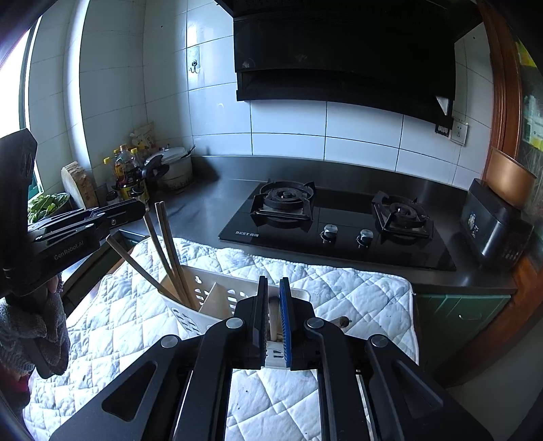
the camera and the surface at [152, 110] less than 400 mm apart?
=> nope
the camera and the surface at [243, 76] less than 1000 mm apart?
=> yep
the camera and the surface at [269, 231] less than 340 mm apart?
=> nope
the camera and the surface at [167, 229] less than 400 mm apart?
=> yep
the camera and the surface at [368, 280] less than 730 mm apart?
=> yep
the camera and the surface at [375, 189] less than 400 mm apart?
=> nope
